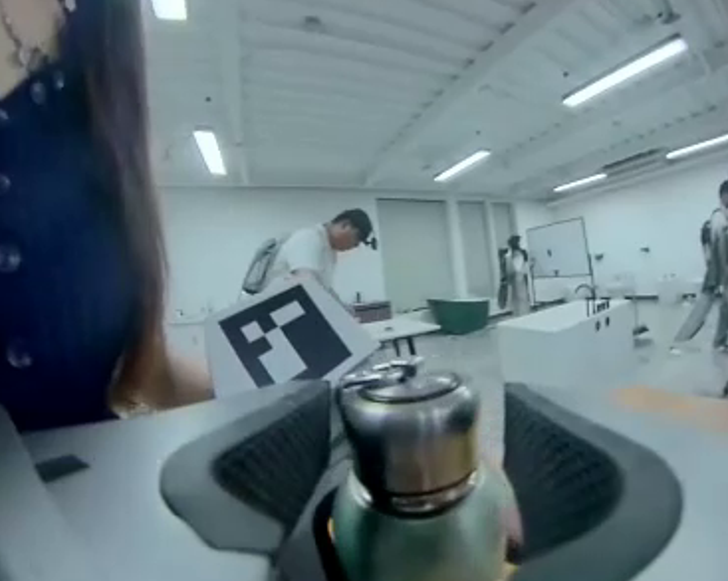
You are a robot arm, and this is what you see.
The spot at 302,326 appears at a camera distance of 0.17 m.
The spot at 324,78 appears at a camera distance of 2.36 m.
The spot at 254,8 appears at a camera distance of 1.48 m.
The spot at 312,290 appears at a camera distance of 0.18 m.
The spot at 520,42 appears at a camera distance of 1.60 m.
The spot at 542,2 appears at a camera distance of 1.28 m.
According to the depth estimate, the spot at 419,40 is 1.87 m from the camera.
